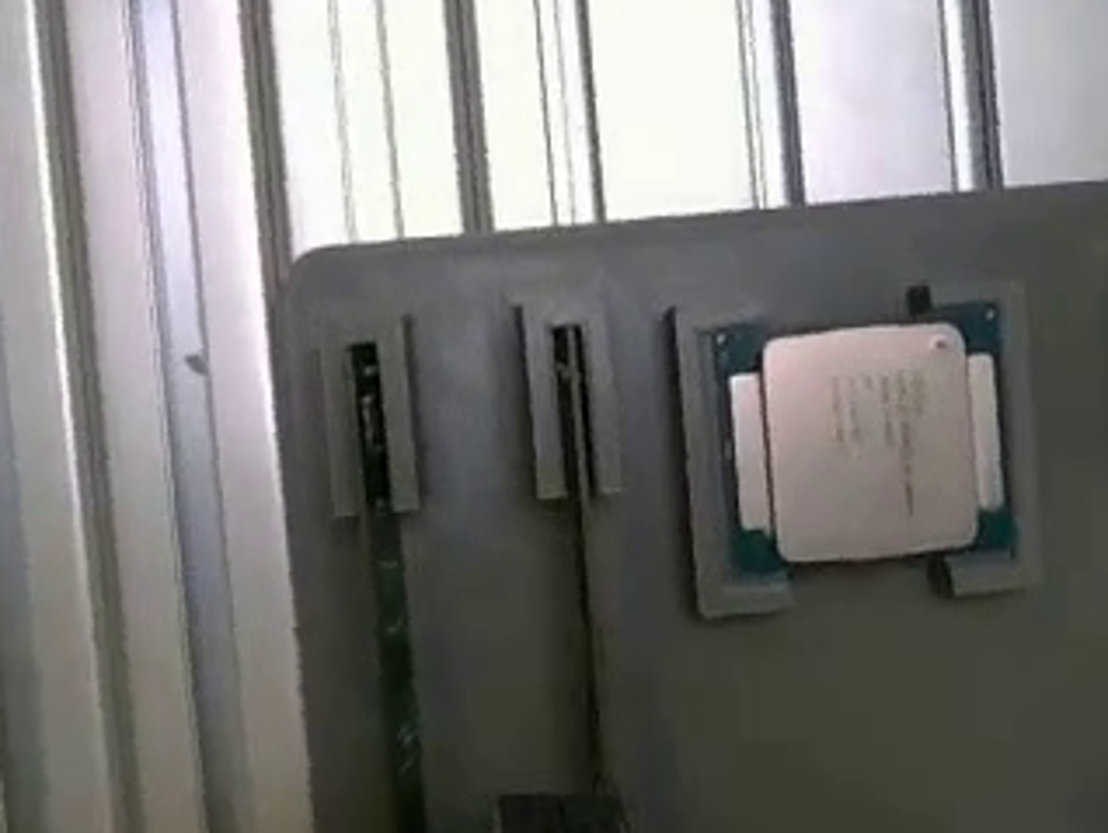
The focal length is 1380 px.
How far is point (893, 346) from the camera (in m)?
0.249
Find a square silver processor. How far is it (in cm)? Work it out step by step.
Location: (865, 406)
Endpoints: (860, 330), (879, 556)
Size in pixels = sqrt((879 - 860)^2 + (556 - 330)^2) = 227 px
True size ≈ 4.1 cm
Depth = focal length * true size / size in pixels = 1380 * 4.1 / 227 = 24.9 cm
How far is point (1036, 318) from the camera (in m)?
0.262
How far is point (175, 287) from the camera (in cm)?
27.3
